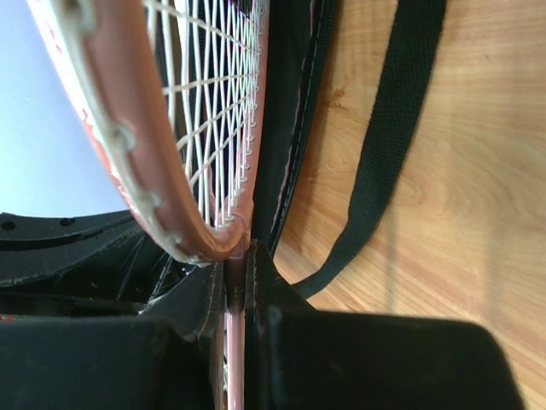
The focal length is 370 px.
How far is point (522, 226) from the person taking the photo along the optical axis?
130mm

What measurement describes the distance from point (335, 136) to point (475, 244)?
9.2cm

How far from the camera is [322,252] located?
274 millimetres

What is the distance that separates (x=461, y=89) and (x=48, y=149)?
76.7 cm

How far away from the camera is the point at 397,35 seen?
14.8 cm

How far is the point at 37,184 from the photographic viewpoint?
2.317ft

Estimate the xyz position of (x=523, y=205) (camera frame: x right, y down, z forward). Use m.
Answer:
(0.081, 0.000, 0.127)

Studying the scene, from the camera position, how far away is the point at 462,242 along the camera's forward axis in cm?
15.5

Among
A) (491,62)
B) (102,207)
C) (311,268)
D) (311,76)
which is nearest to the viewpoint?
(491,62)

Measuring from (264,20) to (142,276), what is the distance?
165mm

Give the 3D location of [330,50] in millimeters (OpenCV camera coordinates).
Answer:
(29, -78, 188)

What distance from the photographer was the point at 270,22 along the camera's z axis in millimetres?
202

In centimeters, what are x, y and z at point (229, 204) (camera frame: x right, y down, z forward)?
(-1.6, 0.0, 12.7)

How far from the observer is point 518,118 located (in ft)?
0.391

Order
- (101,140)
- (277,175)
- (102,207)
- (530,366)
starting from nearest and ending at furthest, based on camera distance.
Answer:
(101,140)
(530,366)
(277,175)
(102,207)

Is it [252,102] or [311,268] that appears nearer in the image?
[252,102]

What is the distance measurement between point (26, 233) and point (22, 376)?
0.699 ft

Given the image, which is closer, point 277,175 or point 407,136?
point 407,136

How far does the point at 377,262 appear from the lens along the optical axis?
0.214 metres

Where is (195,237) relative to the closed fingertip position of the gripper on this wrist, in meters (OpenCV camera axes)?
(0.005, -0.010, -0.071)

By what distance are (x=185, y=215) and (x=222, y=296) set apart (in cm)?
3.0

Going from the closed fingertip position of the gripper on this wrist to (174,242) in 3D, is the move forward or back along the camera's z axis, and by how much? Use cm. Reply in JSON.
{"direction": "back", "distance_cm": 7.4}

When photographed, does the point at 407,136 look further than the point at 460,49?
Yes

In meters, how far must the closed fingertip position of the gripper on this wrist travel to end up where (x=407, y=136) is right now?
0.092

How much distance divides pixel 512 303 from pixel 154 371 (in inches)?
5.94

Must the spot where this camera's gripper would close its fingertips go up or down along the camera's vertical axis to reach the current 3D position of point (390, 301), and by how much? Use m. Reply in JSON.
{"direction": "down", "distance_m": 0.037}

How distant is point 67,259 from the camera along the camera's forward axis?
0.644 ft
